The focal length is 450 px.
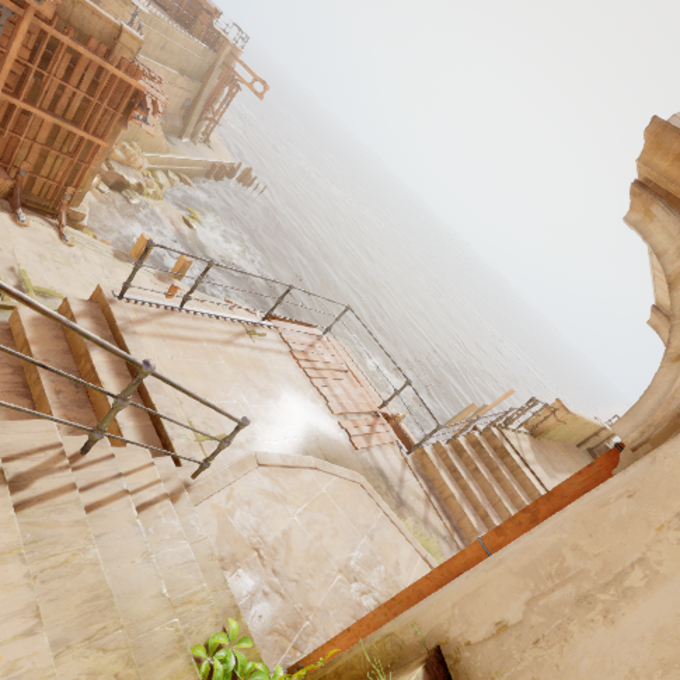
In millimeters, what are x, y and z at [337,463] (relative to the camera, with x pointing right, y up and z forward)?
(-56, -1976, 7085)

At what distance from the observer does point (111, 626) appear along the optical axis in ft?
7.79

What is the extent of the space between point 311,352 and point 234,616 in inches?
239

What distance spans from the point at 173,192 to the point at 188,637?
1218 inches

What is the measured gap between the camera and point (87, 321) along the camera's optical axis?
576cm

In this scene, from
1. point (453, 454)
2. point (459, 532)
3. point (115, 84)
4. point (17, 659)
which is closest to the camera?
point (17, 659)

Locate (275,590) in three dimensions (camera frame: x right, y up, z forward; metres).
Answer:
(-0.65, -2.49, 4.35)

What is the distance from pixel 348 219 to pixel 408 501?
72.7 meters

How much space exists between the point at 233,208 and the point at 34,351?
1362 inches

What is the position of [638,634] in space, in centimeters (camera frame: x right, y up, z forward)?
(114, -113, 171)

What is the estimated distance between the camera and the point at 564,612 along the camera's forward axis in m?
1.91

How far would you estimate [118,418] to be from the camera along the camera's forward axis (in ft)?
16.3

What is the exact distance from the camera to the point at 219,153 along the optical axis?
37.1 meters

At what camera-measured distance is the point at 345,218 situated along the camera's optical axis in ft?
248

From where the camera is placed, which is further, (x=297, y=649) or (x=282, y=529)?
(x=282, y=529)

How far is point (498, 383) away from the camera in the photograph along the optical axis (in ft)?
207

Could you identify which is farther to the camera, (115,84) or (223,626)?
(115,84)

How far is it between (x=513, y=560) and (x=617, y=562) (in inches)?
17.7

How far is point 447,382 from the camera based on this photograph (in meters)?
44.8

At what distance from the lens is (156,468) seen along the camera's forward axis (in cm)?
387

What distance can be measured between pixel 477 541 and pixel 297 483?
124 inches

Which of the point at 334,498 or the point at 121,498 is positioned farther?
the point at 334,498

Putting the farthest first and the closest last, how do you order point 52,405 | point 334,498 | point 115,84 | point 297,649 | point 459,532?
point 115,84
point 459,532
point 334,498
point 52,405
point 297,649
